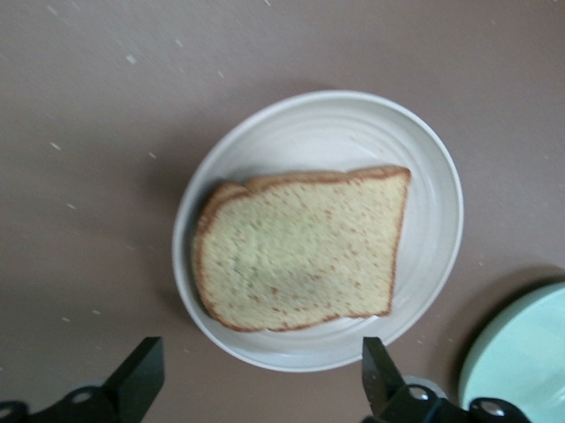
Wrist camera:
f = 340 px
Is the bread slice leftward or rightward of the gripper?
right
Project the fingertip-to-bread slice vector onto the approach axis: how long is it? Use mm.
62 millimeters
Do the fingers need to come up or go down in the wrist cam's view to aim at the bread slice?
up
